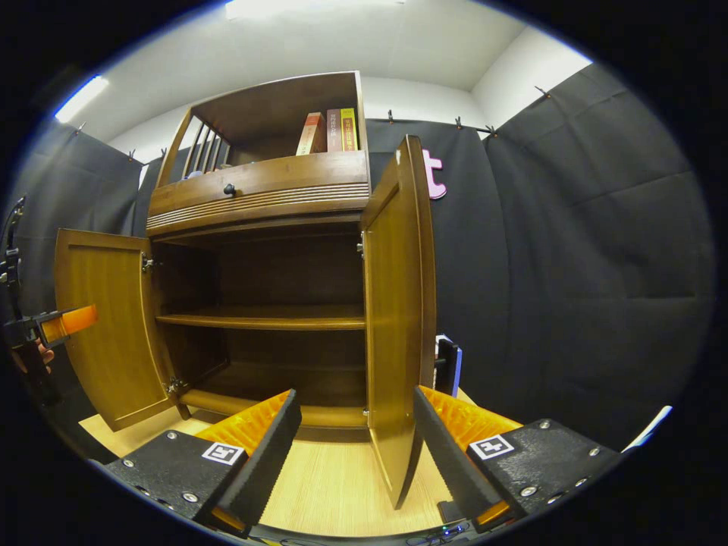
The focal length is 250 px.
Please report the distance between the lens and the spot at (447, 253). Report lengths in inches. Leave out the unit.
37.3

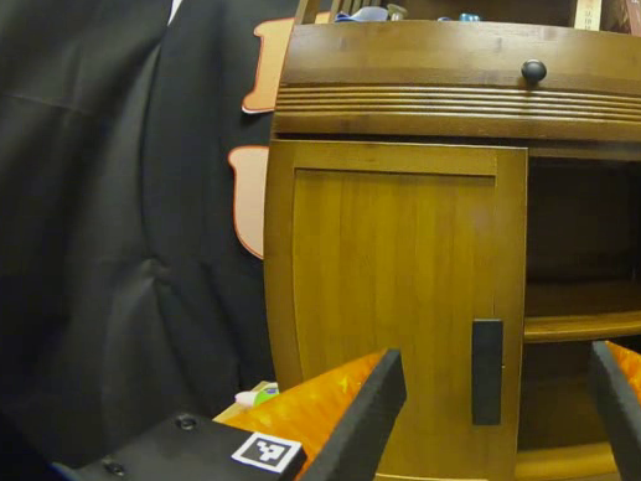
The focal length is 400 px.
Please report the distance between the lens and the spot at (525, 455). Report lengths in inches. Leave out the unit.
18.7

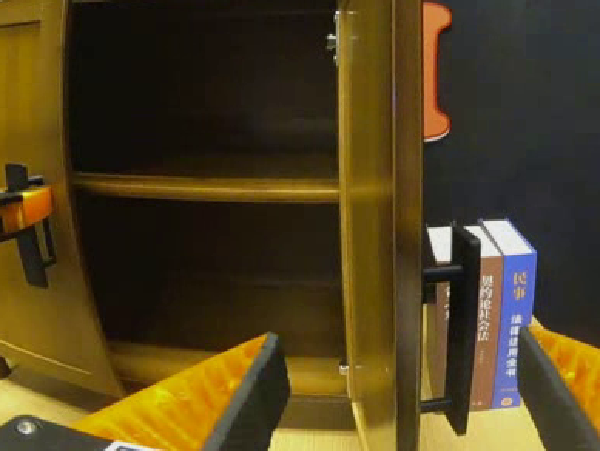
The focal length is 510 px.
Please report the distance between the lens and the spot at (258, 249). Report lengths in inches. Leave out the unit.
33.8

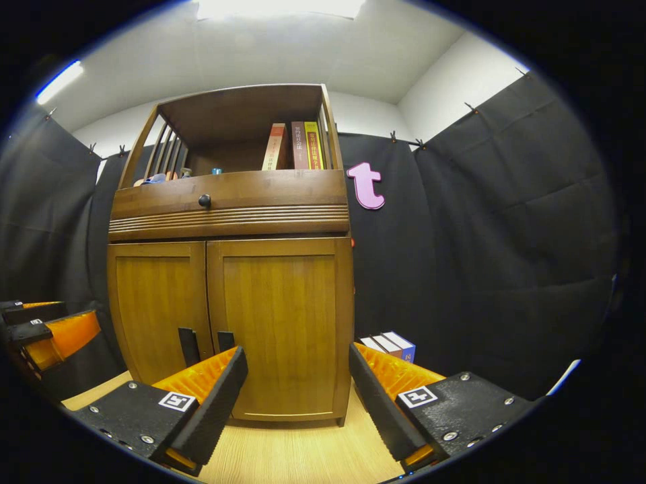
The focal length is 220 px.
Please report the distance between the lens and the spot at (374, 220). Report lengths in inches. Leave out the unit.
39.3

